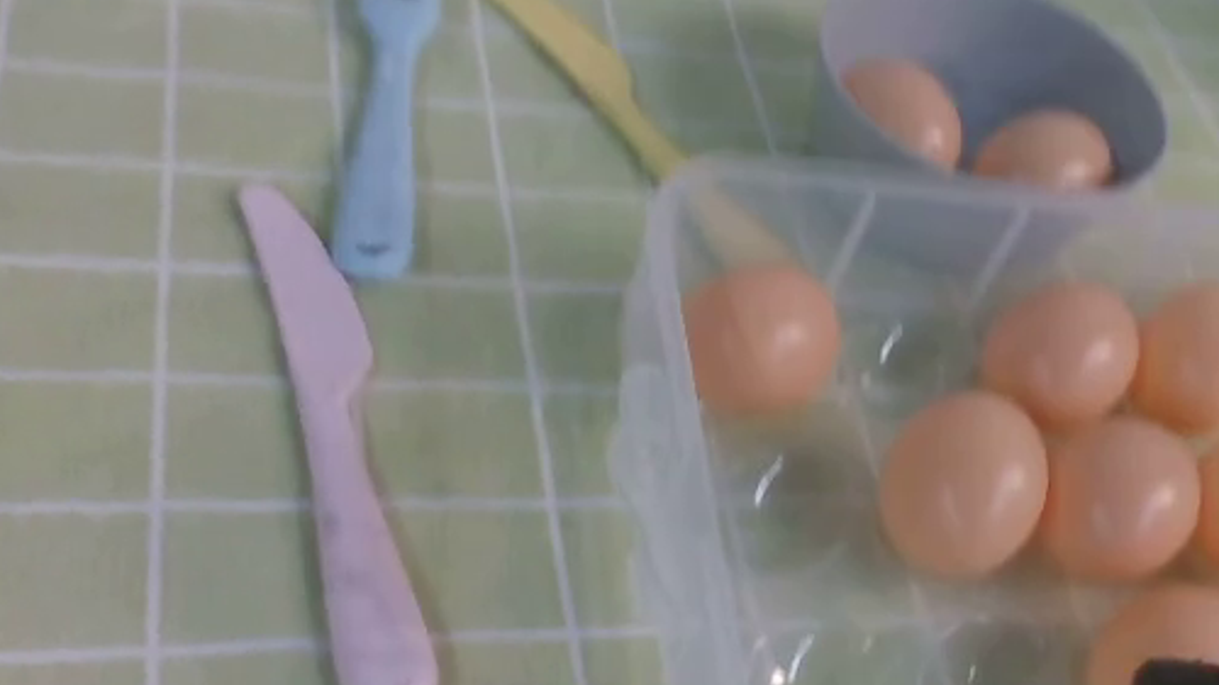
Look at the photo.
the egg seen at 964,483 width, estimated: 0.04 m
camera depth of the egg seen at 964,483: 0.36 m
